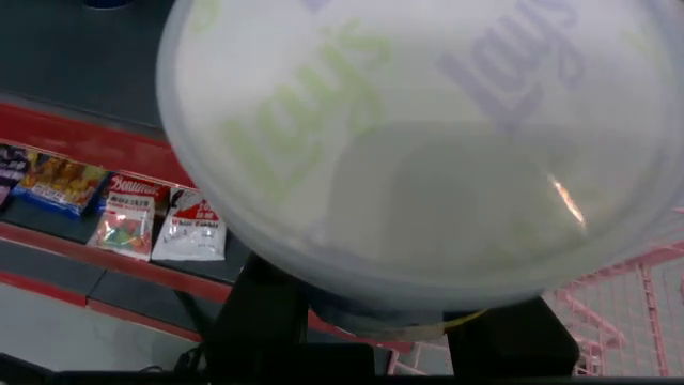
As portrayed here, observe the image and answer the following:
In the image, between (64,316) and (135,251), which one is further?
(64,316)

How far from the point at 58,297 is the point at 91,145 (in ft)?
3.344

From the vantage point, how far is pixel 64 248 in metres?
0.681

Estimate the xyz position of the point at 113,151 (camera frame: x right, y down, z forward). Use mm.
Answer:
(-189, -34, 295)

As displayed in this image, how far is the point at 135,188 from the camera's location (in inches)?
26.83

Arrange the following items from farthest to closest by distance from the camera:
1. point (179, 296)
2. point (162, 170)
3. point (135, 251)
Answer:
point (179, 296) → point (135, 251) → point (162, 170)

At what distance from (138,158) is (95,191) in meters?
0.518

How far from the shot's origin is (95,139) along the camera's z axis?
0.294m

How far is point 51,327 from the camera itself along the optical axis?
1029 mm

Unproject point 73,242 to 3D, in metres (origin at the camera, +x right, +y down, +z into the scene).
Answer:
(-0.509, 0.096, 0.673)

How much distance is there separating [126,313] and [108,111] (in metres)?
0.925

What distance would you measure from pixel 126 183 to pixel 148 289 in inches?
18.26

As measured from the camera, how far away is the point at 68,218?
0.690 metres

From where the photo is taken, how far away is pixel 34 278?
1.032 m

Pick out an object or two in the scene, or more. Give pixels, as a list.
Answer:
- pink cart [631,310]

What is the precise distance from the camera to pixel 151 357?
0.996 meters

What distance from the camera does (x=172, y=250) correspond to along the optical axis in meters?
0.652

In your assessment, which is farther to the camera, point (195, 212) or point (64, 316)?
point (64, 316)
